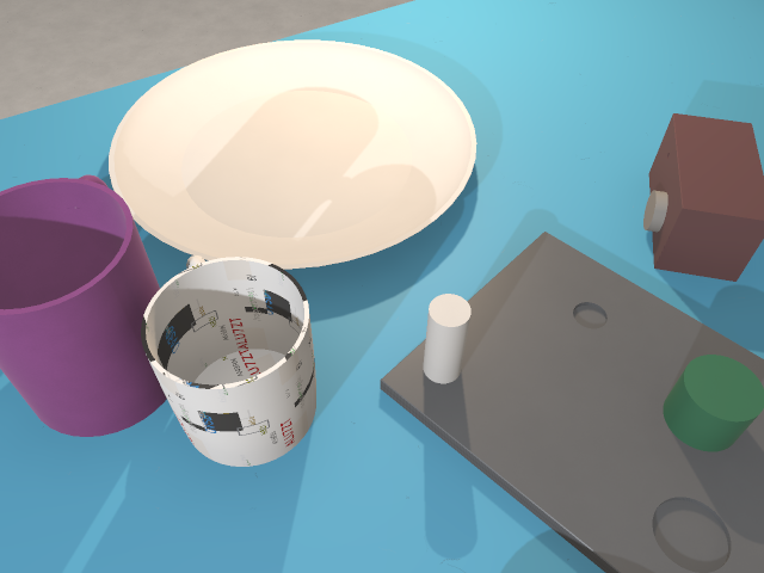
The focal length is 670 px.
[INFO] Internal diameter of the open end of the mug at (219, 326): 7.4 centimetres
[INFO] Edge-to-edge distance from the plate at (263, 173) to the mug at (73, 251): 2.1 centimetres
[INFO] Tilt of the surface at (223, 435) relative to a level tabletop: 89 deg
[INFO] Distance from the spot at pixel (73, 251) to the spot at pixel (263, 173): 16.6 centimetres
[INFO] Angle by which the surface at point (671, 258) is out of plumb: 0 deg
